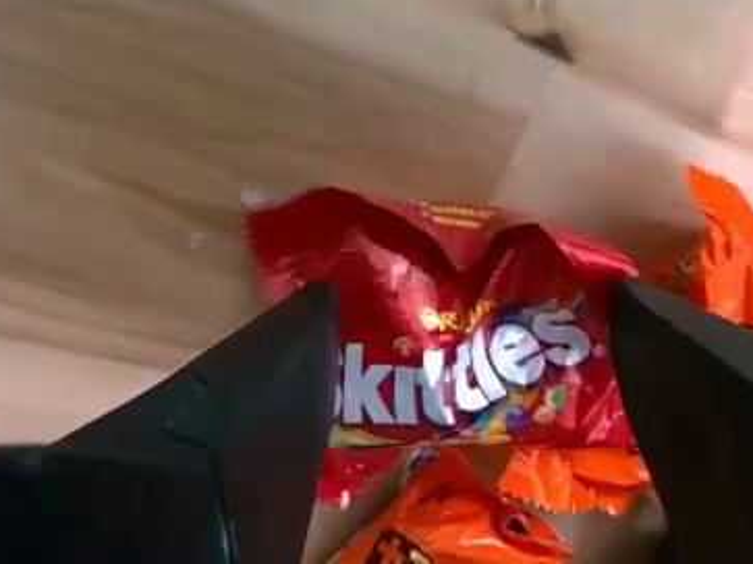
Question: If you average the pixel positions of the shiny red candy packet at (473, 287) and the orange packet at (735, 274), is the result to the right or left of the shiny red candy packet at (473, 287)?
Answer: right

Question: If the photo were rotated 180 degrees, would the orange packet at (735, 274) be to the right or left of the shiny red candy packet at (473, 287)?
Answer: left

